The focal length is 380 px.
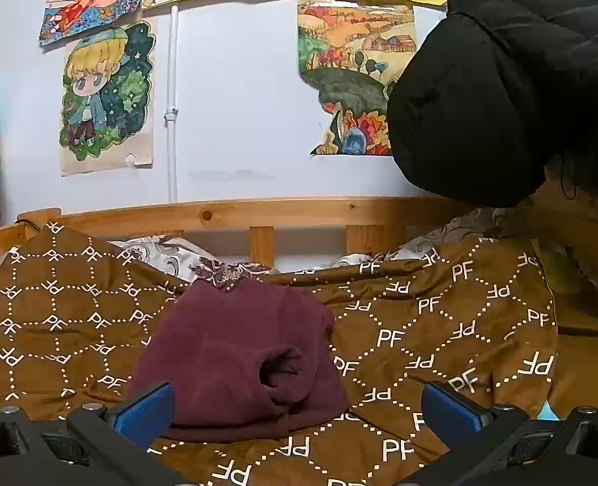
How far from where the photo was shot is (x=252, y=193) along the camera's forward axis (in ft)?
2.639

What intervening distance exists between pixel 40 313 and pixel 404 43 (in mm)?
861

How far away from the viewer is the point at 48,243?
1.886 ft

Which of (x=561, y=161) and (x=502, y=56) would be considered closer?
(x=502, y=56)

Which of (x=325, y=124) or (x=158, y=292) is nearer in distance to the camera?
(x=158, y=292)

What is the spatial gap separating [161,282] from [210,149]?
12.40 inches

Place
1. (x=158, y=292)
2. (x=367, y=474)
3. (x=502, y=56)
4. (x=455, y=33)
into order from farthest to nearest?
(x=158, y=292) → (x=455, y=33) → (x=502, y=56) → (x=367, y=474)

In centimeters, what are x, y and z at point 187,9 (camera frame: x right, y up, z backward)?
(-25.1, 54.6, -73.8)

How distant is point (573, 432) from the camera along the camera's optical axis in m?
0.063

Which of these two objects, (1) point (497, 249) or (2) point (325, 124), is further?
(2) point (325, 124)

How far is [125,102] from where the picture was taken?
2.542 ft

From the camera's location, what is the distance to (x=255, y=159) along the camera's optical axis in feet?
2.609

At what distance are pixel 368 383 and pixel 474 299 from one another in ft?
0.594

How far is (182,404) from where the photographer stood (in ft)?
1.100

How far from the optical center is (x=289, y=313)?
481 millimetres

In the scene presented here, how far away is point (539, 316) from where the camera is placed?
0.386 metres

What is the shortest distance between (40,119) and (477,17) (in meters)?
0.971

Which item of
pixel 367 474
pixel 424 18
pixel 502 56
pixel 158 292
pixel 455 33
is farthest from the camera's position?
pixel 424 18

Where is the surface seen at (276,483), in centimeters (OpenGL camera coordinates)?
(-2.0, -20.3, -27.8)

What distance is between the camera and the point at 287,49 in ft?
2.476

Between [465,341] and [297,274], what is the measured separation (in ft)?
0.935

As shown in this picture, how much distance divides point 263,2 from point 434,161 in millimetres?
558

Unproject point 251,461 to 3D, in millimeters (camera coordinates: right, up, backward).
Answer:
(-43, -196, -303)
